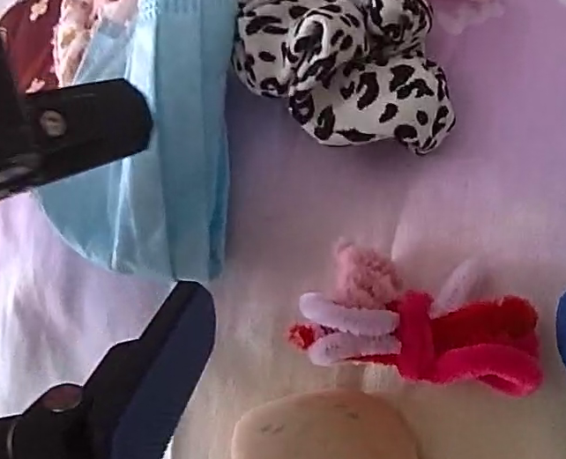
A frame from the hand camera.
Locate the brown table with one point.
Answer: not in this picture
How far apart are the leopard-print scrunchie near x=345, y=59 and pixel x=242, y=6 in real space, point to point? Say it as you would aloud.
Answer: four centimetres
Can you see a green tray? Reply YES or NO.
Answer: NO
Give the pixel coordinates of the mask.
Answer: x=176, y=138
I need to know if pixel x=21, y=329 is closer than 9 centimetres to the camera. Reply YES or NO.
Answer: NO
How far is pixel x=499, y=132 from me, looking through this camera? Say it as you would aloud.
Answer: fifteen centimetres
